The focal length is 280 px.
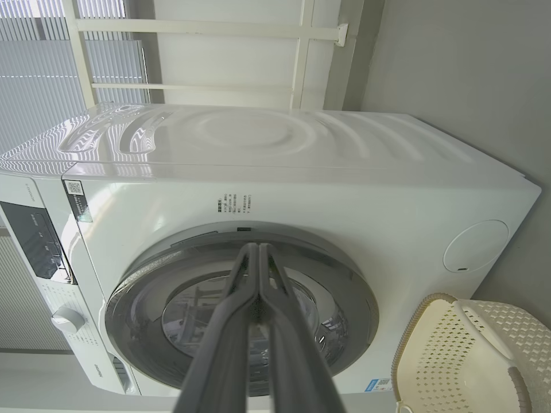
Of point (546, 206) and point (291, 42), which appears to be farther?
point (291, 42)

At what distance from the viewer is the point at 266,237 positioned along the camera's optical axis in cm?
35.8

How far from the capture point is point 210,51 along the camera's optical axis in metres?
0.974

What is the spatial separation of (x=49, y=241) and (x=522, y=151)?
2.408 feet

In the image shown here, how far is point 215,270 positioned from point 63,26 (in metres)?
1.052

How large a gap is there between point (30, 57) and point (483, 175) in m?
1.344

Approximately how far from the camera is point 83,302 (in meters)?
0.441

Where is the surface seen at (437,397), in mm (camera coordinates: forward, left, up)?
(541, -304, -360)

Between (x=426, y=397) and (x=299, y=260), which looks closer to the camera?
(x=299, y=260)

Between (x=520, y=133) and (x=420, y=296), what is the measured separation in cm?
30.6

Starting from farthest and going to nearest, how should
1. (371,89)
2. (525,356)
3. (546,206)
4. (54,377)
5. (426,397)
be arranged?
(54,377)
(371,89)
(426,397)
(546,206)
(525,356)

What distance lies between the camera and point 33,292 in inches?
53.71

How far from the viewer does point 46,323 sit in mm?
1478

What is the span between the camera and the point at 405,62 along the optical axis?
0.761 metres

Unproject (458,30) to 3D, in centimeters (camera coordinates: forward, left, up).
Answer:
(58.3, -37.3, 36.0)

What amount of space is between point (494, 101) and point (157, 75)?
0.997 metres

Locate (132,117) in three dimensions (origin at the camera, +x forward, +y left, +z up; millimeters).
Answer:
(526, 282, 176)

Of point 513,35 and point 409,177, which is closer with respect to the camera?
point 409,177

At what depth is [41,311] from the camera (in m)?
1.427

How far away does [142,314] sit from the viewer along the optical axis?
0.420 m

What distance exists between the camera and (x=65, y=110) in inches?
38.70

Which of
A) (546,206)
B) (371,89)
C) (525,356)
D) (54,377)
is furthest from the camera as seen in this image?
(54,377)

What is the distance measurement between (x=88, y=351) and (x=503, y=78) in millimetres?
907
